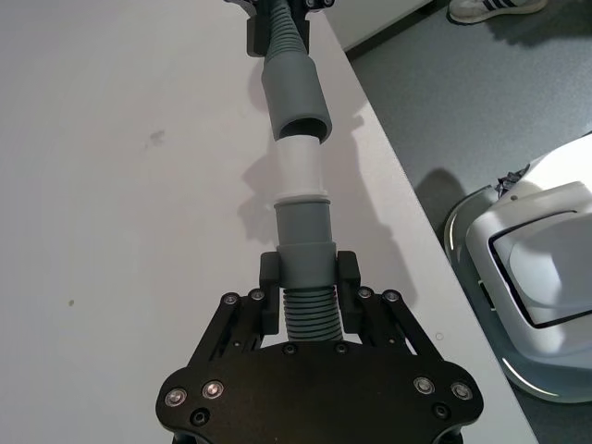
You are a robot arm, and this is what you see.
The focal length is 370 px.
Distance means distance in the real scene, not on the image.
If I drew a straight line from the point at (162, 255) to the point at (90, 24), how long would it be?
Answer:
It's about 32.3 cm.
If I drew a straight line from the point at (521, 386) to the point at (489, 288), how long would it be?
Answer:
It's about 26.6 cm.
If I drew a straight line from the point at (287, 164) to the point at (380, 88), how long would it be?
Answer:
It's about 105.1 cm.
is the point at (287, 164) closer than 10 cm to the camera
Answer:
no
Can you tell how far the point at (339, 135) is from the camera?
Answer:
Its depth is about 30.8 cm.
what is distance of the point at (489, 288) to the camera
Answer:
It's about 68.3 cm away.
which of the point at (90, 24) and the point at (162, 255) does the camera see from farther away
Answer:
Farther: the point at (90, 24)
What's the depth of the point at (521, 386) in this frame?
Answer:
Depth: 76.8 cm.
